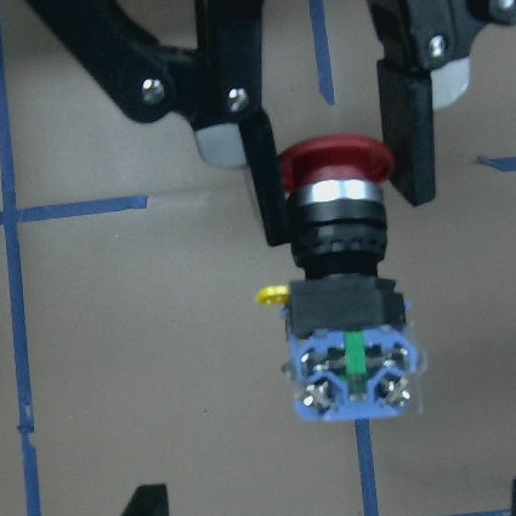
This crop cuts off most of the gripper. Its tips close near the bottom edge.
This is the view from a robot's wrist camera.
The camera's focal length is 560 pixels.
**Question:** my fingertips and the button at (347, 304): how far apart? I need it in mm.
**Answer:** The gap is 58 mm.

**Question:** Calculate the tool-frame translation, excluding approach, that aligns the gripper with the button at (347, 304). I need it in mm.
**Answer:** It's 5 mm to the right and 51 mm up in the gripper's frame.

